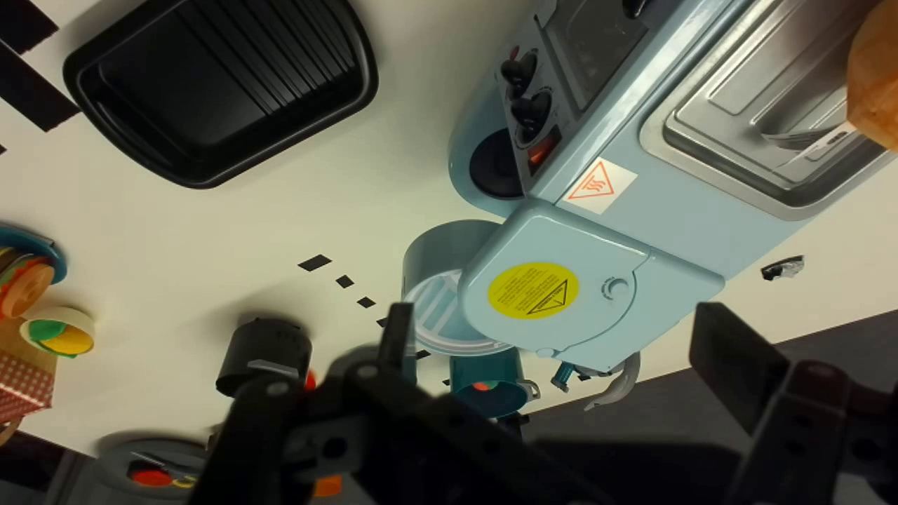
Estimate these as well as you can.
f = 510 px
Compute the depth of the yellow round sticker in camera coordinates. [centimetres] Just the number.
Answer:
36.6
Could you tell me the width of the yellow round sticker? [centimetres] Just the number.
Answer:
6.3
